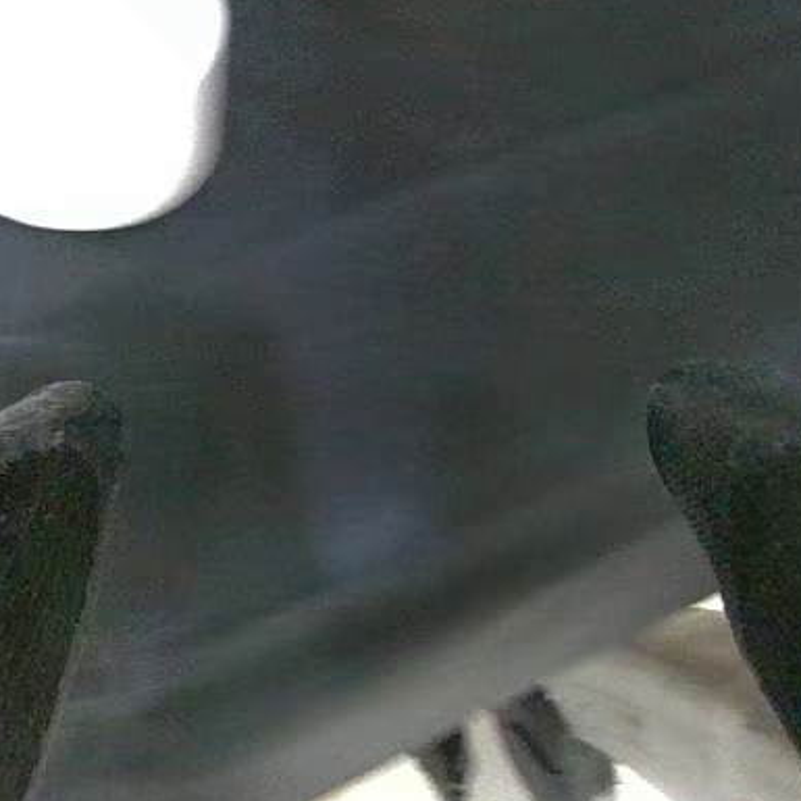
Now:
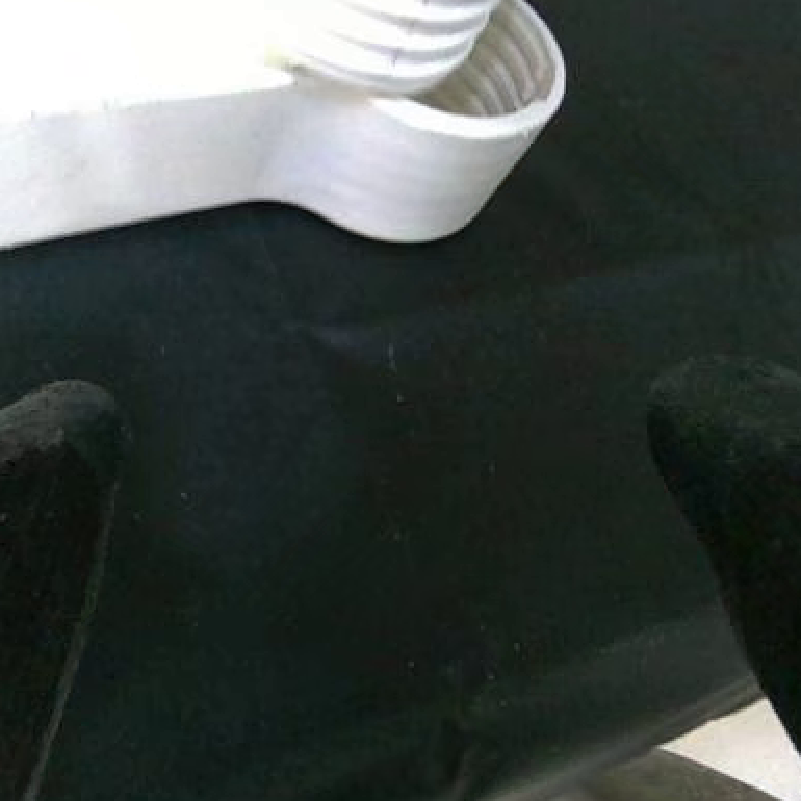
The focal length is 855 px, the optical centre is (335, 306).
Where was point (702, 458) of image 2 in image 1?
on the gripper
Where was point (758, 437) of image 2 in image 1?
on the gripper
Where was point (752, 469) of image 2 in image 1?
on the gripper
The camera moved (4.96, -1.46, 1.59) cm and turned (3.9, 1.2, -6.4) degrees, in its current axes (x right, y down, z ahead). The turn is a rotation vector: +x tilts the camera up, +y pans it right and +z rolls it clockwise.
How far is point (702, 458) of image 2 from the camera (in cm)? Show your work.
In image 1: it moves with the camera, so can't triangulate
Depth ≈ 8.8 cm
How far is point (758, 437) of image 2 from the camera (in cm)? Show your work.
In image 1: it moves with the camera, so can't triangulate
Depth ≈ 8.0 cm
